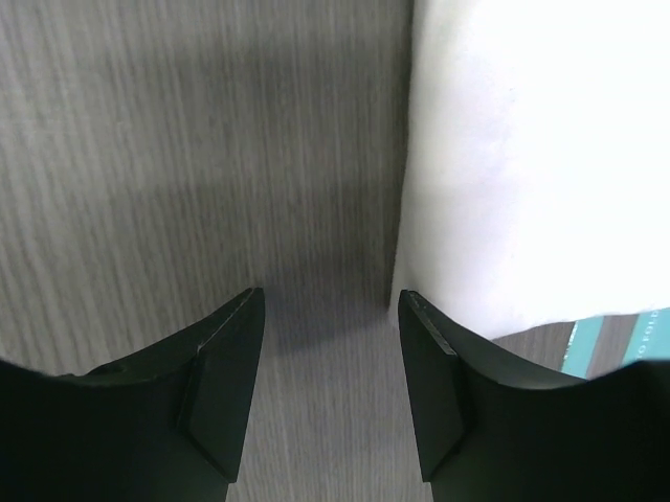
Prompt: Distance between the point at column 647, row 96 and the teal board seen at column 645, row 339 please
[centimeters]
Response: 15.3 centimeters

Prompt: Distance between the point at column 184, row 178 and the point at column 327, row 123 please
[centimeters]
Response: 5.1 centimeters

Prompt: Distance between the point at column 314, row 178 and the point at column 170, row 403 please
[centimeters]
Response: 9.6 centimeters

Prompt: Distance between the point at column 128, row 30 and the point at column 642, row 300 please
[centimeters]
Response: 25.3 centimeters

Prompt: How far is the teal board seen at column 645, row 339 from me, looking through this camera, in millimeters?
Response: 249 millimeters

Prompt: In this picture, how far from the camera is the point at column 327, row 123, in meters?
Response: 0.142 meters

